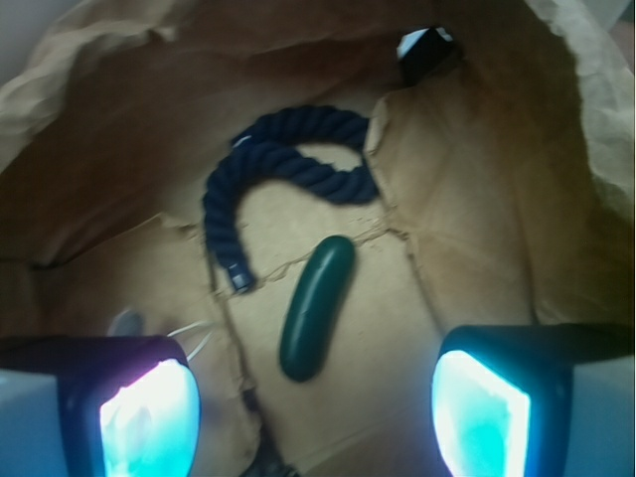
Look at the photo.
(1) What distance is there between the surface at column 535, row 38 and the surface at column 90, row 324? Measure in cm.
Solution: 23.5 centimeters
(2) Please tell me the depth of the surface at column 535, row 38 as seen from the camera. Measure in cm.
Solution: 7.6 centimeters
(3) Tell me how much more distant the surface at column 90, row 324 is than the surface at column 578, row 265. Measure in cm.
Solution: 7.7 centimeters
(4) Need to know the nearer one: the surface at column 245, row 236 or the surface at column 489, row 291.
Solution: the surface at column 489, row 291
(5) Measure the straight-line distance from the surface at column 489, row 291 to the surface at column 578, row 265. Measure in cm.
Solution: 5.3 centimeters
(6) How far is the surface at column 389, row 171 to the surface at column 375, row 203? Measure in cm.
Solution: 1.9 centimeters
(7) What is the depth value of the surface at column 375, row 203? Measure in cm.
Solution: 17.8 centimeters
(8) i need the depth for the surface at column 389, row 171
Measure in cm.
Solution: 16.7 centimeters
